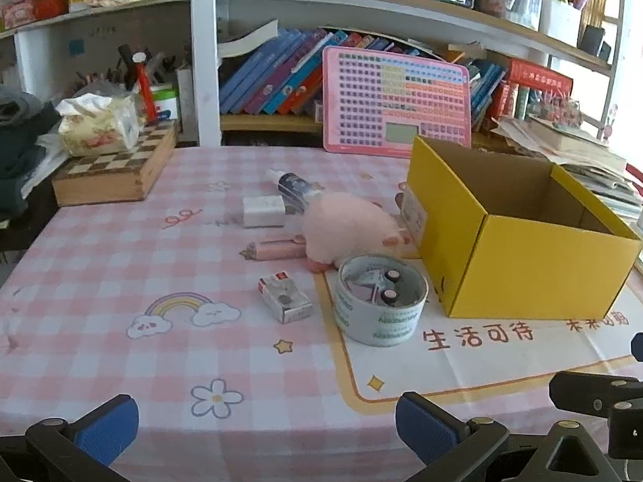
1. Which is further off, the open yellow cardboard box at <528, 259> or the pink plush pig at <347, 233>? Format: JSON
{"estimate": "pink plush pig"}
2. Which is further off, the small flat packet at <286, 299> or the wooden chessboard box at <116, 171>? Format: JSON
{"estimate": "wooden chessboard box"}
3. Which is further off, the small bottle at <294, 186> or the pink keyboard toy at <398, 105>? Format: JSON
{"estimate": "pink keyboard toy"}
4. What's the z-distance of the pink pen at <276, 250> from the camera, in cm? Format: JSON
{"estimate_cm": 44.0}
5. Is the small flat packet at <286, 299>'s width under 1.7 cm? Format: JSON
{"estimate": false}
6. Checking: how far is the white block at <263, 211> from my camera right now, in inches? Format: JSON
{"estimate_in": 19.1}
